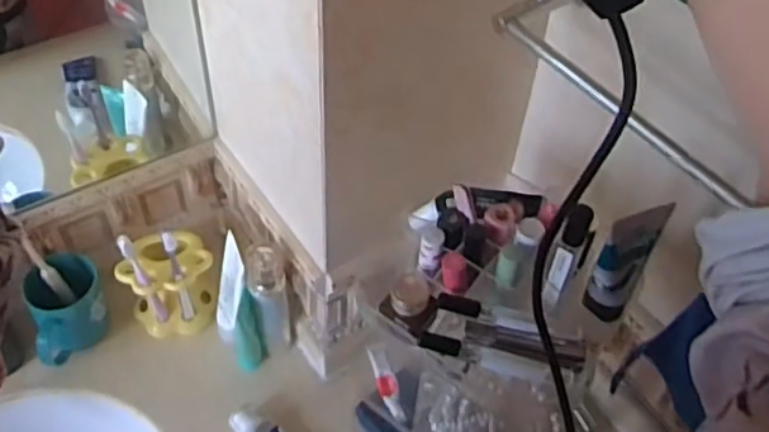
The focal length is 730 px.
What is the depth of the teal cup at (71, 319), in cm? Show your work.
Edges: (53, 254), (76, 352)
Physical size: about 11.8 cm
Size in the image = sqrt((76 - 53)^2 + (352 - 254)^2) = 101 px
Distance from the camera = focal length * physical size / size in the image = 730 * 11.8 / 101 = 85.3 cm
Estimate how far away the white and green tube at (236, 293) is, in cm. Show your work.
Edges: (226, 234), (259, 366)
Physical size: about 15.9 cm
Size in the image = sqrt((259 - 226)^2 + (366 - 234)^2) = 136 px
Distance from the camera = focal length * physical size / size in the image = 730 * 15.9 / 136 = 85.3 cm
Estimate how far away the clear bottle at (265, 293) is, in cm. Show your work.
Edges: (261, 244), (274, 353)
Physical size: about 12.7 cm
Size in the image = sqrt((274 - 261)^2 + (353 - 244)^2) = 110 px
Distance from the camera = focal length * physical size / size in the image = 730 * 12.7 / 110 = 84.3 cm
